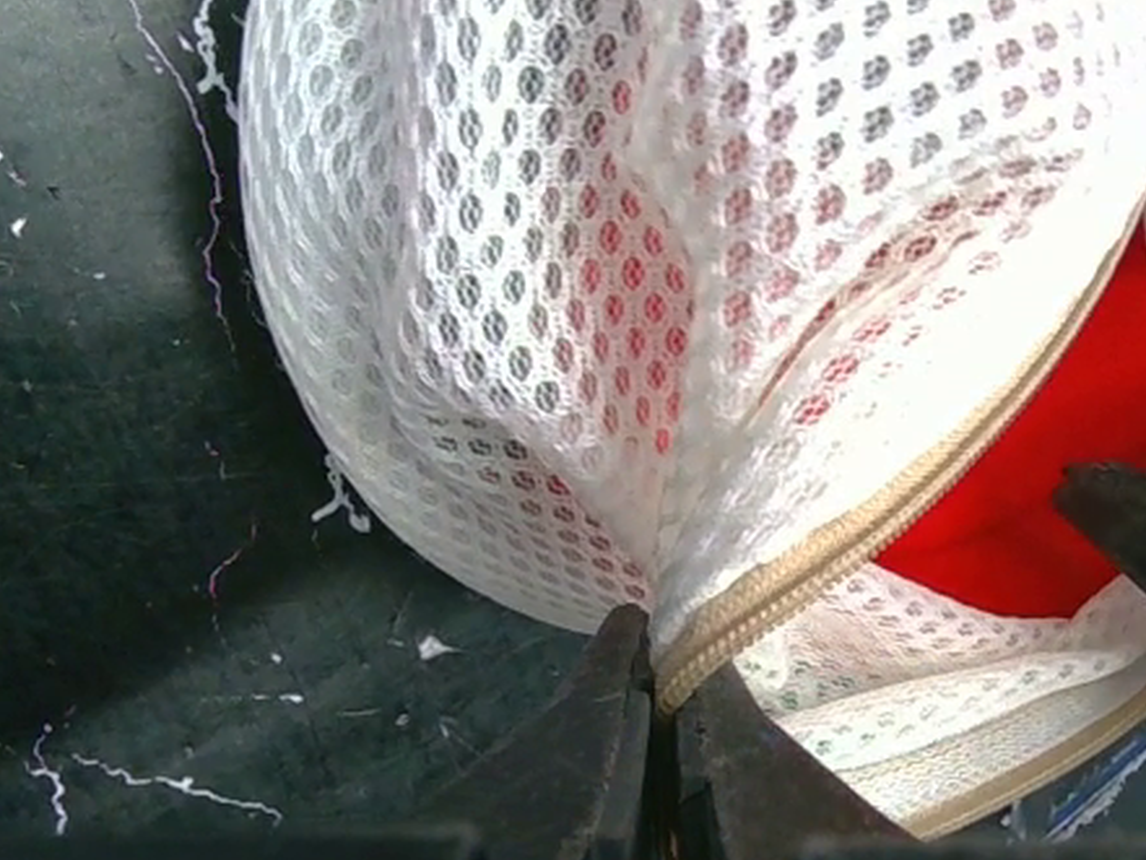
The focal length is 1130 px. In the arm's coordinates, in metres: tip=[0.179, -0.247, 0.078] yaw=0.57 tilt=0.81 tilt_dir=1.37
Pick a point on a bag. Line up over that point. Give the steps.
Bag: at (726, 139)
Spot straight below the gripper: (453, 506)
Gap right in the picture ≈ -0.007 m (as if seen from straight overhead; perspective puts the point's pixel right of the landing spot)
Gap up in the picture ≈ 0.063 m
Picture right, in the arm's axes = (cos(yaw), sin(yaw)) = (cos(0.57), sin(0.57)) = (0.842, 0.540)
Picture up, in the arm's axes = (-sin(yaw), cos(yaw)) = (-0.540, 0.842)
Move = gap right × picture right + gap up × picture up = -0.007 × (0.842, 0.540) + 0.063 × (-0.540, 0.842) = (-0.040, 0.049) m
Goal = tip + move = (0.179, -0.247) + (-0.040, 0.049) = (0.139, -0.198) m
Distance to move = √((-0.040)² + 0.049²) = 0.063 m
Lined up to begin with (within 0.02 m)? 0.063 ≥ 0.02, so no
